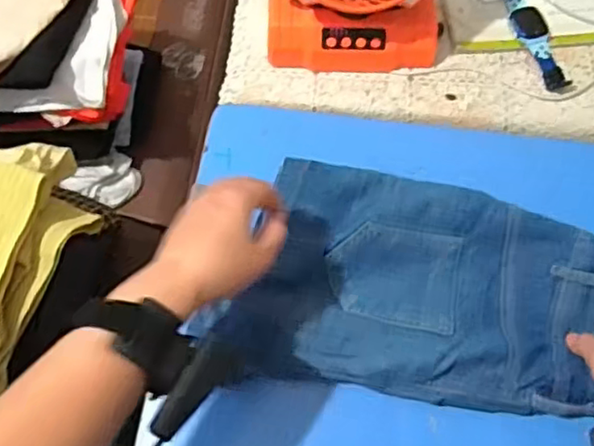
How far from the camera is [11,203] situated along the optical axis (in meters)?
0.566

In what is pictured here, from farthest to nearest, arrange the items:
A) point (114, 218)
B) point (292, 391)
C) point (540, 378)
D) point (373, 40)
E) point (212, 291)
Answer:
point (114, 218) > point (373, 40) > point (292, 391) > point (540, 378) > point (212, 291)

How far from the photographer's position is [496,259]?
564 millimetres

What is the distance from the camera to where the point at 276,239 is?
45.9 cm

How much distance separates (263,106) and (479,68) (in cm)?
25.6

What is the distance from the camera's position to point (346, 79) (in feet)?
2.266

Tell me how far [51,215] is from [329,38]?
33.0 centimetres

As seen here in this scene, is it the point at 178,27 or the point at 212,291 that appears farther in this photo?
the point at 178,27

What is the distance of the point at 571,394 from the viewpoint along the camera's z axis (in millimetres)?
508

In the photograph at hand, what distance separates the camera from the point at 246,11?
733 millimetres

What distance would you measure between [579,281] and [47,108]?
0.657 metres

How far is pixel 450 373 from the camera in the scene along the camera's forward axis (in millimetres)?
519

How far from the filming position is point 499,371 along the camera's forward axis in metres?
0.511

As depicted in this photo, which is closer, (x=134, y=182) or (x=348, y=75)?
(x=348, y=75)

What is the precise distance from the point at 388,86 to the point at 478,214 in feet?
0.656

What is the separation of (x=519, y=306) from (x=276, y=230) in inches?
9.59

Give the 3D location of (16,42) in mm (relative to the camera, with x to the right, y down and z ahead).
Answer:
(-338, -220, 758)

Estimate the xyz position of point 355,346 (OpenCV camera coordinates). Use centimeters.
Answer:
(5.0, 10.1, 52.2)

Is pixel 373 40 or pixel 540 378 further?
pixel 373 40

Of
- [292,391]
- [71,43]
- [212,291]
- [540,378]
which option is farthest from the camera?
[71,43]

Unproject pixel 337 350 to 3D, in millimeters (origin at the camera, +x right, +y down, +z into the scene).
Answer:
(34, 104, 520)

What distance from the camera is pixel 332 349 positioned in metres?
0.520

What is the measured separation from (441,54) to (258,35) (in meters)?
0.217
